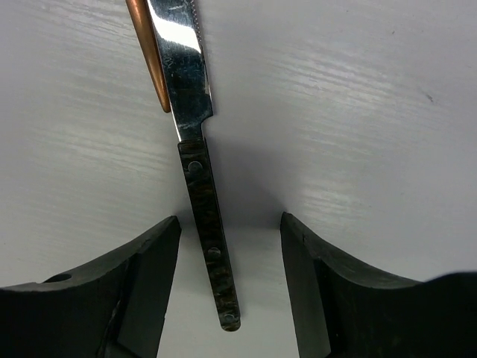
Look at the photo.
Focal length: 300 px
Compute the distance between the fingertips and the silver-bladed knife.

around 9.1 centimeters

